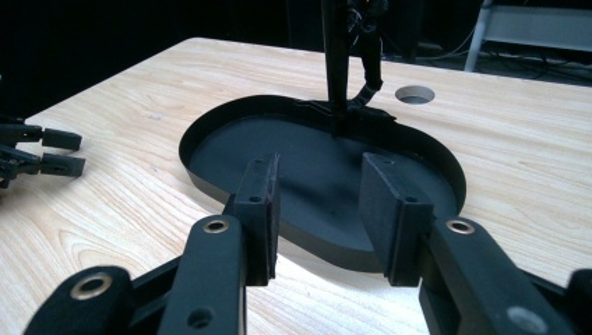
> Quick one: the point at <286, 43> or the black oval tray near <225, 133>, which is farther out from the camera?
point at <286, 43>
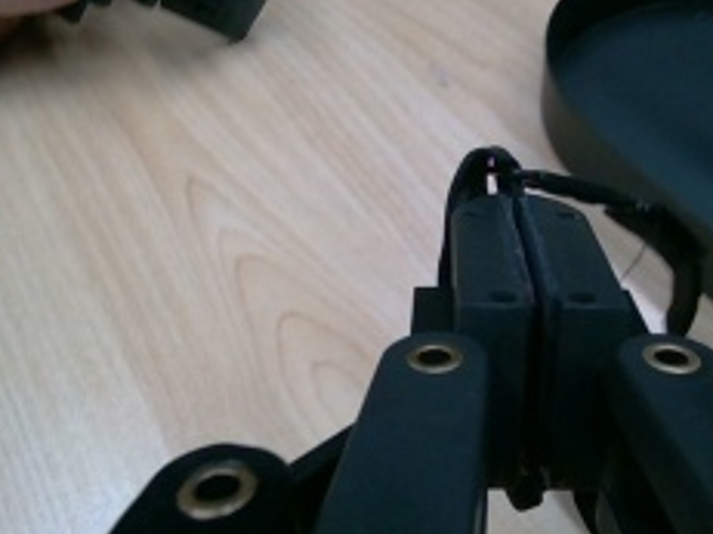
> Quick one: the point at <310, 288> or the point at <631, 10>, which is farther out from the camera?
point at <631, 10>
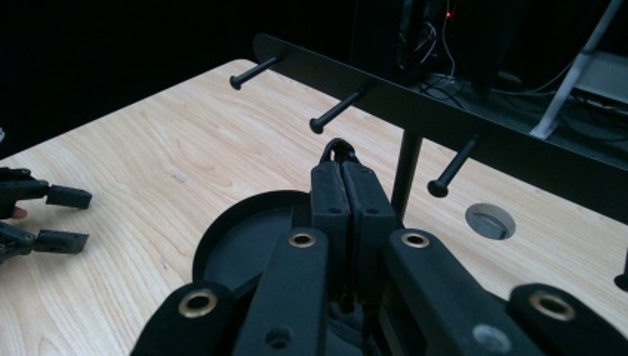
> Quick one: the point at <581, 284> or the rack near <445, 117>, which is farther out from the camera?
point at <581, 284>
